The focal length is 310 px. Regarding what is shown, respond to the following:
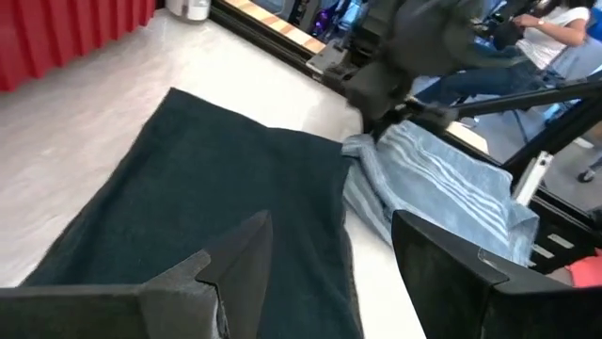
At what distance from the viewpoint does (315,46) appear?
2.252ft

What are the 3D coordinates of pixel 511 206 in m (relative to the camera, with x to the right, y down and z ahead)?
(0.337, 0.055, 0.490)

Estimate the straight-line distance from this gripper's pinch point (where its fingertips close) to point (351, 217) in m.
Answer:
0.293

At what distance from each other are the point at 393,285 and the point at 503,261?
30.8cm

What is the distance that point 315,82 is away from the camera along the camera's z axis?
595 mm

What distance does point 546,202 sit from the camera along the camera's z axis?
60.9 cm

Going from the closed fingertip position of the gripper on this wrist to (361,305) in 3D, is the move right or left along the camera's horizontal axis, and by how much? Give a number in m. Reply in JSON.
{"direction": "right", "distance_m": 0.051}

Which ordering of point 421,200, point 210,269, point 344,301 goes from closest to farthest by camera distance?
point 210,269, point 344,301, point 421,200

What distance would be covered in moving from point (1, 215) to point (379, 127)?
0.405 meters

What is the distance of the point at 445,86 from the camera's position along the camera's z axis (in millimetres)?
2097

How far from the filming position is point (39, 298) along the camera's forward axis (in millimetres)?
35

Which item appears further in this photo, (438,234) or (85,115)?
(85,115)

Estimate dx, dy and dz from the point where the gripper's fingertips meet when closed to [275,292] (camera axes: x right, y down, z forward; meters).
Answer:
(-0.037, 0.092, 0.172)

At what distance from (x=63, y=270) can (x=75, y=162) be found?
0.118m

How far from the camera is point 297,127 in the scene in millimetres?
476

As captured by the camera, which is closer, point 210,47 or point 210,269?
point 210,269

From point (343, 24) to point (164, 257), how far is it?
2.444m

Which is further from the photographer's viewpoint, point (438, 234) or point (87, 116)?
point (87, 116)

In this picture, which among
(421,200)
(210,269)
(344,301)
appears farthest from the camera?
(421,200)

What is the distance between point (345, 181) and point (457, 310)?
1.142 feet

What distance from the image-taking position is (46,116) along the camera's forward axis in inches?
12.58

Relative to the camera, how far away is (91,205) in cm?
26.7

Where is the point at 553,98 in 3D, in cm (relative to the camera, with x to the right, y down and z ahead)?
(39.5, -11.7, 47.6)

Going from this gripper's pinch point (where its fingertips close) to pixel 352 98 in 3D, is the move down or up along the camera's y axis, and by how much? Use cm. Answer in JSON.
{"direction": "up", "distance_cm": 10.9}

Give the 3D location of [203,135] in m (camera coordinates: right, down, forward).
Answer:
(-0.119, -0.045, 0.363)

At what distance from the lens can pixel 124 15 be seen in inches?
15.75

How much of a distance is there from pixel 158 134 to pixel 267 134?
133 mm
